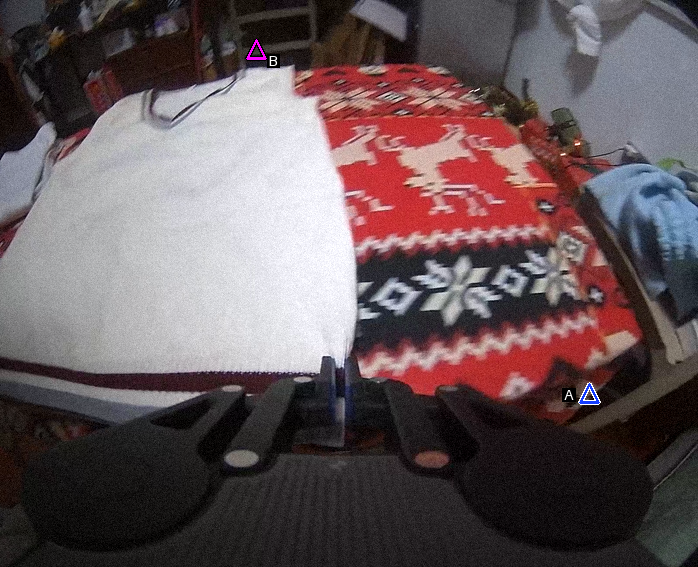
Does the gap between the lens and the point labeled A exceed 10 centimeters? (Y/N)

Y

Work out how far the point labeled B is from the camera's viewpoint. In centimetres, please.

141.7

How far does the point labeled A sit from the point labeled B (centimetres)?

201.0

